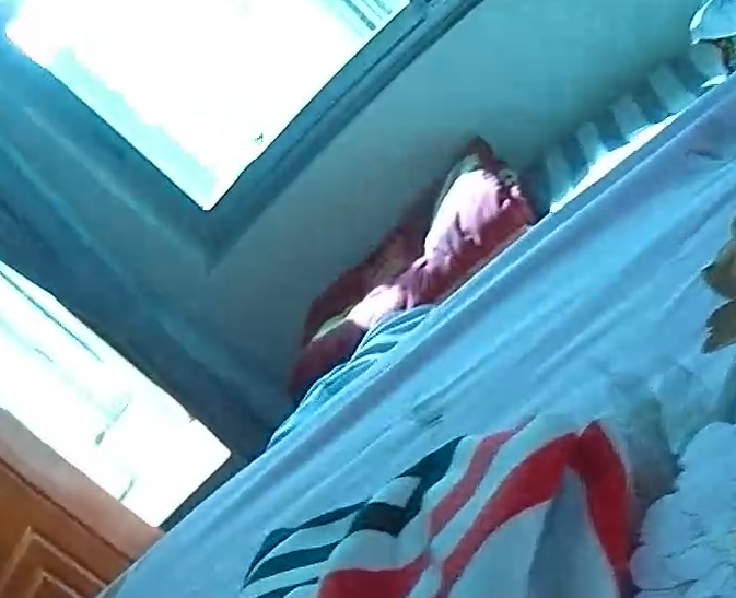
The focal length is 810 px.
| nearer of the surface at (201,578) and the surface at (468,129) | The surface at (201,578). |
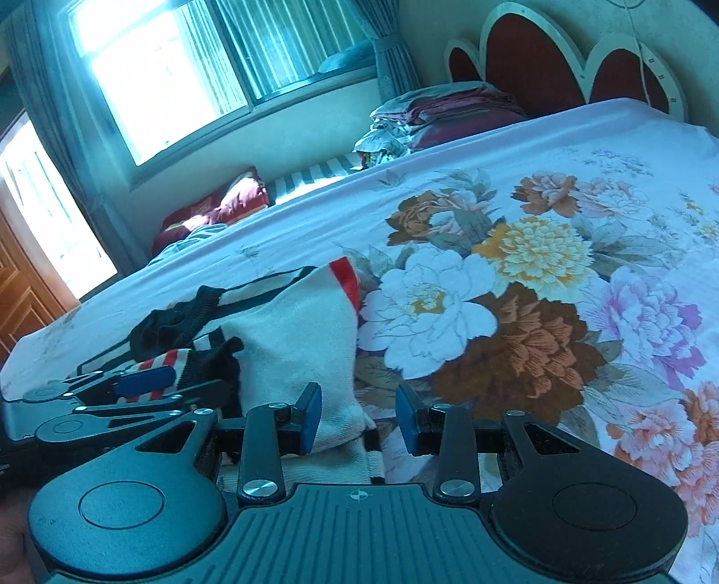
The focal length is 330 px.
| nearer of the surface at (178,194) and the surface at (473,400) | The surface at (473,400). |
